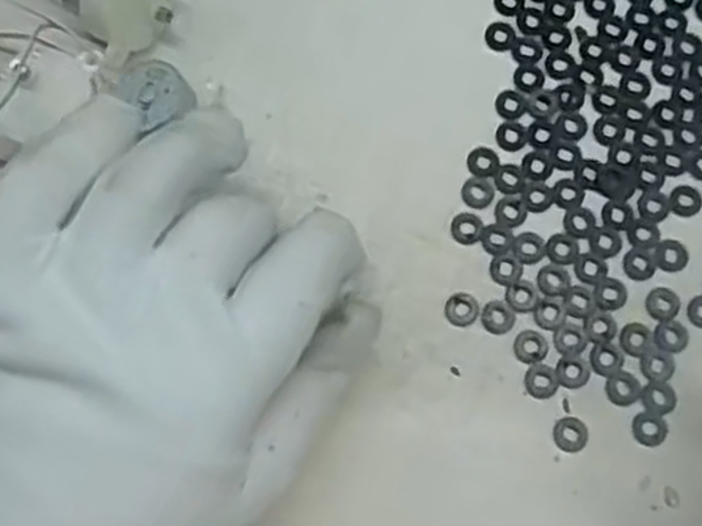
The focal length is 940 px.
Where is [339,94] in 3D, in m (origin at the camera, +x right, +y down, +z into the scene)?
(-0.004, -0.057, 0.319)

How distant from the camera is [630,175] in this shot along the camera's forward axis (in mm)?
309

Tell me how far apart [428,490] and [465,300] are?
0.199 feet

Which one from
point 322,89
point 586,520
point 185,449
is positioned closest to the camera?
point 185,449

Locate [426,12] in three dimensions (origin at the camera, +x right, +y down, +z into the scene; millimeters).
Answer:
(26, -86, 324)

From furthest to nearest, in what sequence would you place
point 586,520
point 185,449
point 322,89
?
1. point 322,89
2. point 586,520
3. point 185,449

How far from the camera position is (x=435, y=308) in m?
0.30

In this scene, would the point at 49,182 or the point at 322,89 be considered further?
the point at 322,89

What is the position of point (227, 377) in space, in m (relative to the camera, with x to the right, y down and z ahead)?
(-0.031, 0.029, 0.234)

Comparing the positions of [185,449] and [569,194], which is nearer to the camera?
[185,449]

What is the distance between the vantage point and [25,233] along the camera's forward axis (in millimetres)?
234

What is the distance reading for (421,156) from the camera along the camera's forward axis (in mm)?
312

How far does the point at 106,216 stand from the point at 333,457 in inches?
3.94

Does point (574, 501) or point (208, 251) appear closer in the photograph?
point (208, 251)

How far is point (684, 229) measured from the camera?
30.6cm

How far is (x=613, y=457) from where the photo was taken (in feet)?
0.94

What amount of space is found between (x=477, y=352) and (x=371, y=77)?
10.0 cm

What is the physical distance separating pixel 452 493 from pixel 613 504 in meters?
0.05

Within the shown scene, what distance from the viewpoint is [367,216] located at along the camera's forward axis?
309mm

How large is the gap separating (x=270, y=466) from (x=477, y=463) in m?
0.07

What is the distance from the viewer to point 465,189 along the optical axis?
1.014 feet

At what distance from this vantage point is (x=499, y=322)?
0.981 feet

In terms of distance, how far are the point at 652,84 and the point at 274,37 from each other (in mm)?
129
